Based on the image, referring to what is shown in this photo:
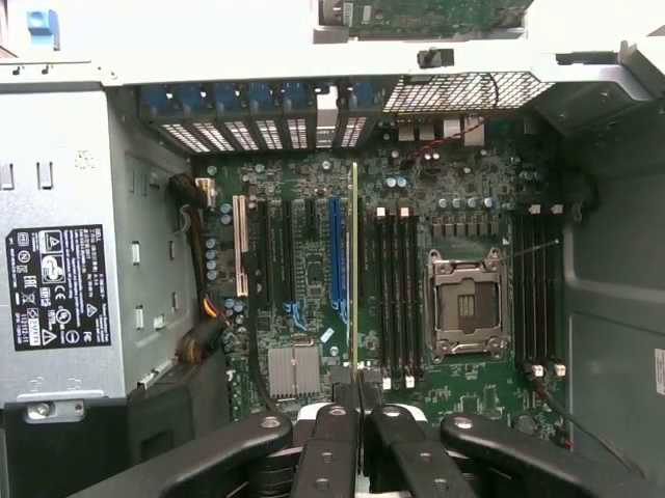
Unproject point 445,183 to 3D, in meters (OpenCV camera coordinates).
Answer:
(0.102, -0.064, 0.365)

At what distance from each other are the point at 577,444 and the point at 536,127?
11.24 inches

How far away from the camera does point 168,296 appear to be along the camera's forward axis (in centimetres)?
29.2

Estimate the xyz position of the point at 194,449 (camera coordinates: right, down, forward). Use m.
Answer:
(-0.029, 0.042, 0.088)

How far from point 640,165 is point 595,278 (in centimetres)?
9.9

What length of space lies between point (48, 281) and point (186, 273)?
0.123 meters

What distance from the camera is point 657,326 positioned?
0.274 m

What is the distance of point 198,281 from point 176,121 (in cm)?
14.5

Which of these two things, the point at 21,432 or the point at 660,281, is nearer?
the point at 21,432

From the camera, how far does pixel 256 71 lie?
0.682 ft

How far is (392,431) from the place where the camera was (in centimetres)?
9.8

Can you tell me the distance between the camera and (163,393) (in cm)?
23.4

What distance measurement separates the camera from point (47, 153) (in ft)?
0.689

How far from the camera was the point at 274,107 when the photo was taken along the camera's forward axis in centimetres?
25.0

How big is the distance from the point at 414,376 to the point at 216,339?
0.173m

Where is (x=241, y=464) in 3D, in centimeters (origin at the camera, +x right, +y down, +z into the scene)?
(-2.0, 4.7, 9.0)

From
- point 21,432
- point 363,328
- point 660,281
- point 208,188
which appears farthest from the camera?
point 363,328

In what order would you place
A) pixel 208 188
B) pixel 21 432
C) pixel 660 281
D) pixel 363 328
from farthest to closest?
1. pixel 363 328
2. pixel 208 188
3. pixel 660 281
4. pixel 21 432

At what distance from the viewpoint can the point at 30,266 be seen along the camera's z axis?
21.2 cm

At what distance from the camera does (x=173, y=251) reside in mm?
305

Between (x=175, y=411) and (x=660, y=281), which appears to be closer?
(x=175, y=411)

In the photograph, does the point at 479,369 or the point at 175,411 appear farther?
the point at 479,369

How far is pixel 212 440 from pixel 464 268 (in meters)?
0.311
